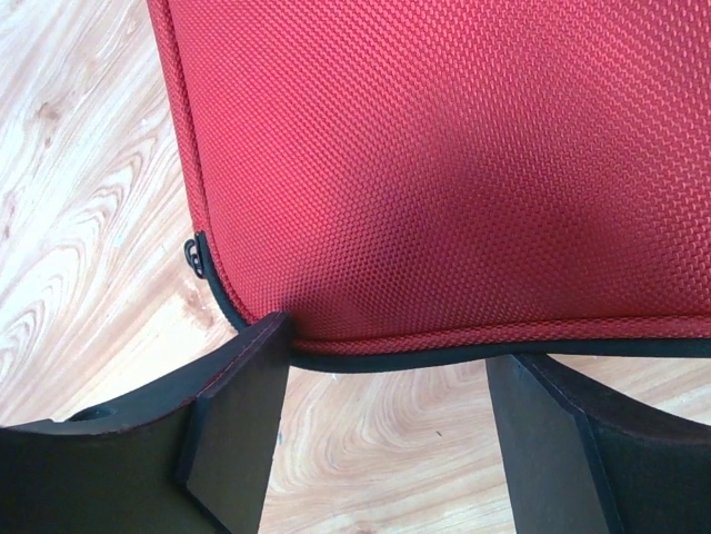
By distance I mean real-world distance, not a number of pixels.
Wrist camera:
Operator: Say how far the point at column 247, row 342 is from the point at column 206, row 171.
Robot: roughly 65 mm
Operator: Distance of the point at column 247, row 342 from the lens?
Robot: roughly 122 mm
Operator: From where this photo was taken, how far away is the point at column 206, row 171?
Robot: roughly 159 mm
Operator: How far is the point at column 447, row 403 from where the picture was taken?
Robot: roughly 229 mm
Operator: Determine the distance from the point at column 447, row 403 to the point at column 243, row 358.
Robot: roughly 146 mm
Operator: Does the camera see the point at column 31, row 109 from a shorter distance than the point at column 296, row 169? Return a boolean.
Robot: false
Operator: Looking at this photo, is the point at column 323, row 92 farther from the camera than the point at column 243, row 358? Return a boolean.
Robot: true
